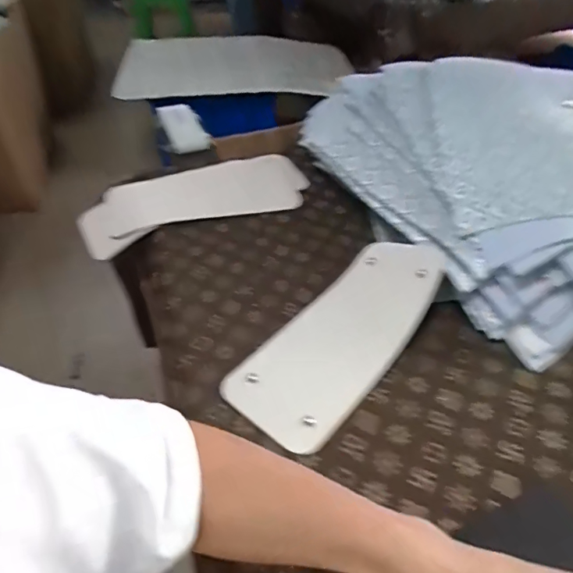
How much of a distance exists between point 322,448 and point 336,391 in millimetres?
64

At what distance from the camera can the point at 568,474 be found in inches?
16.96

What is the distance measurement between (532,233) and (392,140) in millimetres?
257

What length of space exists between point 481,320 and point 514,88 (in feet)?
1.14

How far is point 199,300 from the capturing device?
0.58m

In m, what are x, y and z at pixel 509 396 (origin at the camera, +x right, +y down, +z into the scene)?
(0.235, 0.115, 0.488)

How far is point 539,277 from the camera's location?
50.1 cm

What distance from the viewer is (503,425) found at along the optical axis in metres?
0.47

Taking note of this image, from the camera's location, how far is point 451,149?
2.051 ft

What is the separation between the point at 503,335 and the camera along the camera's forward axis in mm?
534

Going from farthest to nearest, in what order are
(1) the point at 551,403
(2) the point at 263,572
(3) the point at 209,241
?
(3) the point at 209,241, (1) the point at 551,403, (2) the point at 263,572

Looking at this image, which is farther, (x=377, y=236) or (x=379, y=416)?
(x=377, y=236)

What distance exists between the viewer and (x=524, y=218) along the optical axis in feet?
1.70

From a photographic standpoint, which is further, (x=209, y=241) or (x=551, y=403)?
(x=209, y=241)

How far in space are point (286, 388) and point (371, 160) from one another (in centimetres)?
37.3

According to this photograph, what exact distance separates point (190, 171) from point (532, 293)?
0.56 m

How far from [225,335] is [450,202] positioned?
0.32m

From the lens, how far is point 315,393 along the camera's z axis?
48.5 centimetres

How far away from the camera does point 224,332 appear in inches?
21.66

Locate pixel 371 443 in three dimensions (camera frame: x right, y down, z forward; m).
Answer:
(0.082, 0.153, 0.451)

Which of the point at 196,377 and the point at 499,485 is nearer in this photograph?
the point at 499,485

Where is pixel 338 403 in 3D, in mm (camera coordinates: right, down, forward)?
(54, 121, 478)

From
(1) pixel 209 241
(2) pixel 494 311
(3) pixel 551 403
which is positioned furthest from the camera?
(1) pixel 209 241
